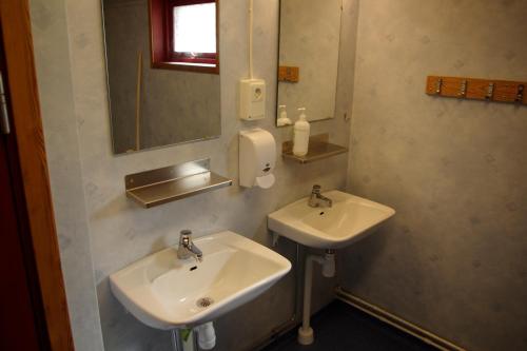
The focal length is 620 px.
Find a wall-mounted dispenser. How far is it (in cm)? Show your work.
Pixel: (256, 158)
Endpoints: (257, 128), (257, 186)
Size in the image = 186 − 128 = 58 px
Real size ≈ 24.0 cm
Depth = focal length × real size ÷ size in the image = 620 × 24.0 ÷ 58 = 256.6 cm
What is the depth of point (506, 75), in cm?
259.3
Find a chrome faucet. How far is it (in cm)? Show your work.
Pixel: (188, 247)
Endpoints: (180, 232), (198, 260)
Size in the image = √((198 − 180)² + (260 − 232)²) = 33 px
Real size ≈ 12.7 cm
Depth = focal length × real size ÷ size in the image = 620 × 12.7 ÷ 33 = 238.6 cm
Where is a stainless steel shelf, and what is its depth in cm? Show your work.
Pixel: (173, 182)
Endpoints: (127, 191), (230, 179)
Size in the image = √((230 − 127)² + (191 − 179)²) = 104 px
Real size ≈ 39.2 cm
Depth = focal length × real size ÷ size in the image = 620 × 39.2 ÷ 104 = 233.7 cm
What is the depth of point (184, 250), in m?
2.351
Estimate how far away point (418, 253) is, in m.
3.061
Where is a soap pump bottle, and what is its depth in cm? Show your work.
Pixel: (300, 134)
Endpoints: (299, 155), (303, 108)
Size in the image = √((303 − 299)² + (155 − 108)²) = 47 px
Real size ≈ 21.2 cm
Depth = focal length × real size ÷ size in the image = 620 × 21.2 ÷ 47 = 279.7 cm
